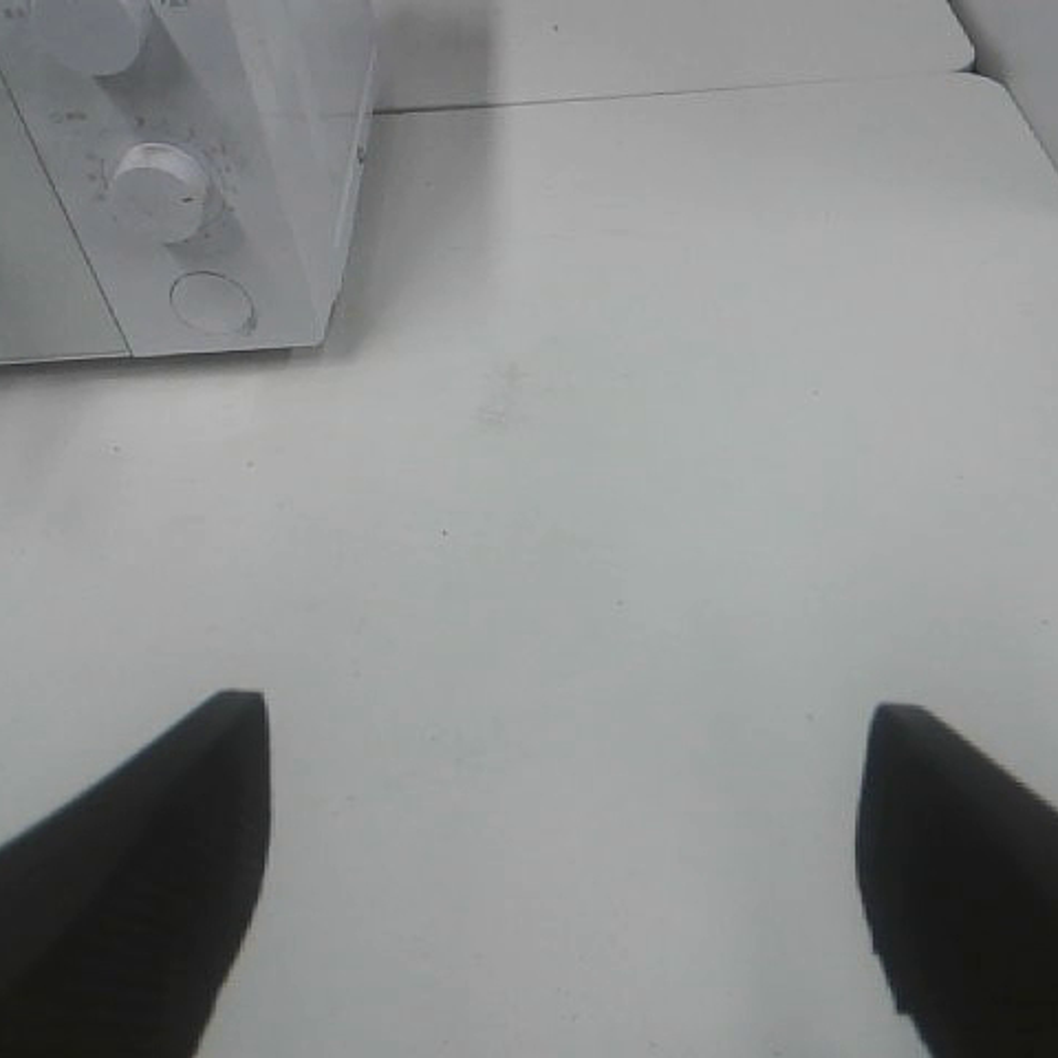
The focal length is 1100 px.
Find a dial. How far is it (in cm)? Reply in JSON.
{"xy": [93, 38], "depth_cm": 40.0}
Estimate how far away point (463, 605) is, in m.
0.435
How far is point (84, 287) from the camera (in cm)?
49.9
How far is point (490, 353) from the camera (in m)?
0.536
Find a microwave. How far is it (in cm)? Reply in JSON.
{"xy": [113, 177], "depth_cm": 45.6}
